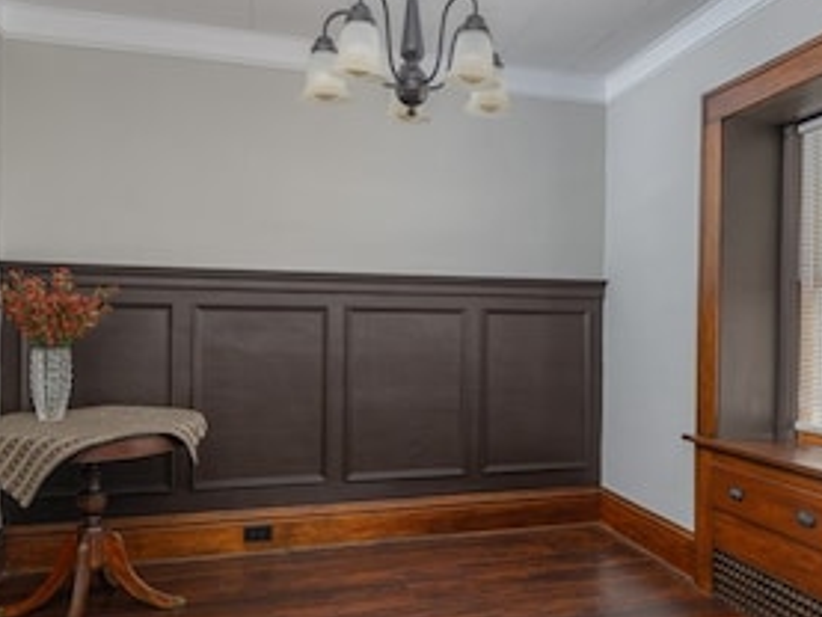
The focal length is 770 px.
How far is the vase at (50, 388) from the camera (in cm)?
323.8
